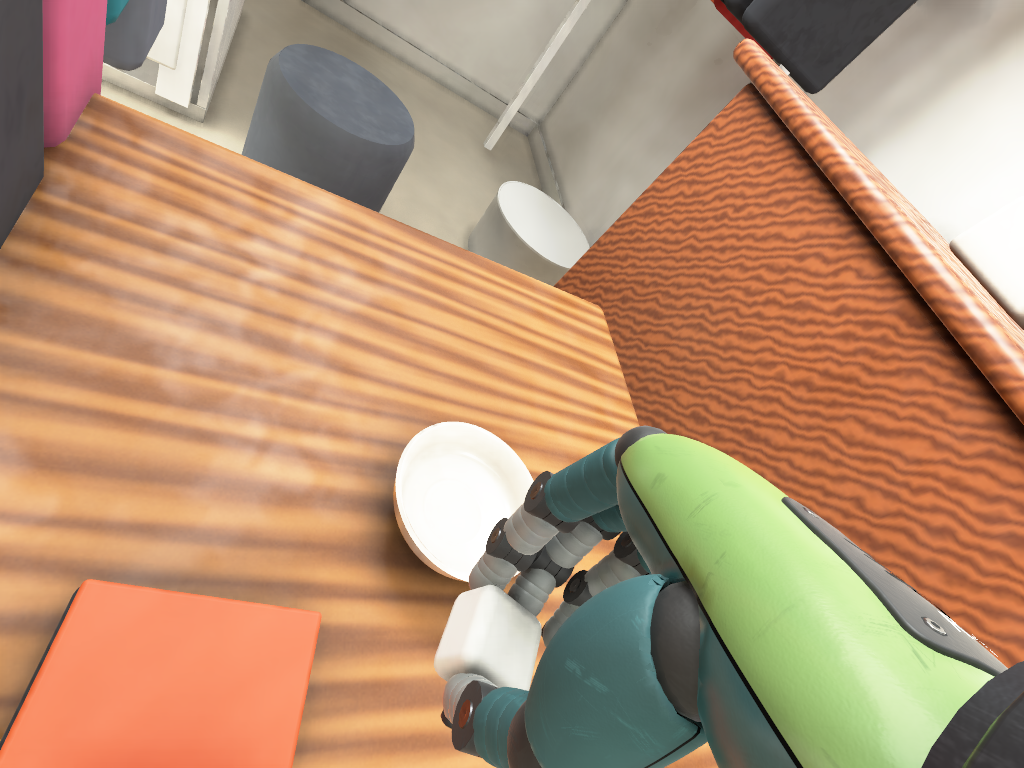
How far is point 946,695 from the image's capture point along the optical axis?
6.2 centimetres

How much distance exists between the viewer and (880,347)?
1.907ft

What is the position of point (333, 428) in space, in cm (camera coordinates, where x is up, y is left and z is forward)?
(-2.9, 11.8, 34.2)

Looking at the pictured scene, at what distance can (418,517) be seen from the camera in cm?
33.2

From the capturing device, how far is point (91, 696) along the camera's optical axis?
0.189 meters

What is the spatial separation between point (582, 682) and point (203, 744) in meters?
0.189

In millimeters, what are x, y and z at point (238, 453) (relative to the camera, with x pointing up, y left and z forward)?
(-40, 157, 298)

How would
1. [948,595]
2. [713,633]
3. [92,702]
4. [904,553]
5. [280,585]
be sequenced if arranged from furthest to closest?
[904,553] > [948,595] > [280,585] > [92,702] > [713,633]

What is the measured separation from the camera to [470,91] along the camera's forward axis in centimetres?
274.2

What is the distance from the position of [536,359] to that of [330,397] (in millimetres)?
220

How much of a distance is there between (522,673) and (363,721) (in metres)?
0.143

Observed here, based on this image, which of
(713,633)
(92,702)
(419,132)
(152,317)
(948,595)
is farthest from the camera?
(419,132)

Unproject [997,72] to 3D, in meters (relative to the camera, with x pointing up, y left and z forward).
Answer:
(0.717, -1.117, 1.194)

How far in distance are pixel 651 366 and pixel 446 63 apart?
8.037 ft

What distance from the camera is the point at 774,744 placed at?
0.065m

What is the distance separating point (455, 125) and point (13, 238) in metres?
2.539

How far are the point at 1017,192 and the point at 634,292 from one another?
3.022ft

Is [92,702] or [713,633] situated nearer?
[713,633]

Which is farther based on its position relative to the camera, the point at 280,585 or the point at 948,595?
the point at 948,595

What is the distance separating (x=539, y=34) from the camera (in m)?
2.577

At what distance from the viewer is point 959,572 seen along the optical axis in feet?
1.587

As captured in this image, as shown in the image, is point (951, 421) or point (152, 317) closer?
point (152, 317)

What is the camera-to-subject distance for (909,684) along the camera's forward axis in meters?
0.063
